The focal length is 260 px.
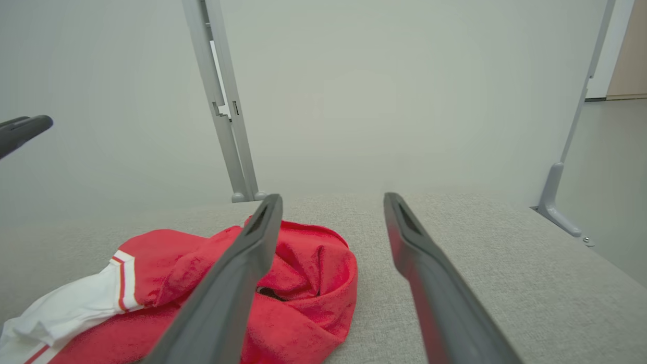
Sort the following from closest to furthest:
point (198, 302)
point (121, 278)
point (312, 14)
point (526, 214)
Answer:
point (198, 302) < point (121, 278) < point (526, 214) < point (312, 14)

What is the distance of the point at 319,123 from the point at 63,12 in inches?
25.68

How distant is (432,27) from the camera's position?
0.61 meters

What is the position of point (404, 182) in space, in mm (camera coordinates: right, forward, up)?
(252, 789, -1)

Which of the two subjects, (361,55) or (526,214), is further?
(361,55)

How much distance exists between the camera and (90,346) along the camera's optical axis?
0.20m

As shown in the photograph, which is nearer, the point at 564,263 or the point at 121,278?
the point at 121,278

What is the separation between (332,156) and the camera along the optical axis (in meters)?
0.74

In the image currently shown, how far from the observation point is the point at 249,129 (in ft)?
2.28

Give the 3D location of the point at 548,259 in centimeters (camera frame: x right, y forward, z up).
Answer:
(26.2, 29.1, -9.1)

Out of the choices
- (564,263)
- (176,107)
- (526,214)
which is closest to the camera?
(564,263)

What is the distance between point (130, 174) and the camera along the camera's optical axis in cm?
73.4

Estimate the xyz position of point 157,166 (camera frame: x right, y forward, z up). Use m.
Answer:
(-0.477, 0.730, 0.044)

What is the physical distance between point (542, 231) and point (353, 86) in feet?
1.64

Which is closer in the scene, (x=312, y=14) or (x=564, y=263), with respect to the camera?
(x=564, y=263)

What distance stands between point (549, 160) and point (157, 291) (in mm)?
1040

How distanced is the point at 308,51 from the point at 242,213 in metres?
0.43

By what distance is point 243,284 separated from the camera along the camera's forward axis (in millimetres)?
74

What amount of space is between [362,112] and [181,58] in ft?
1.54

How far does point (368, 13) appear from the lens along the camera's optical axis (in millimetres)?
591

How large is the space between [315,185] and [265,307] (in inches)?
23.13

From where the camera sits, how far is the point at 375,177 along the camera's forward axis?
2.549ft

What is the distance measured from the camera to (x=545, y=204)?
2.832 ft
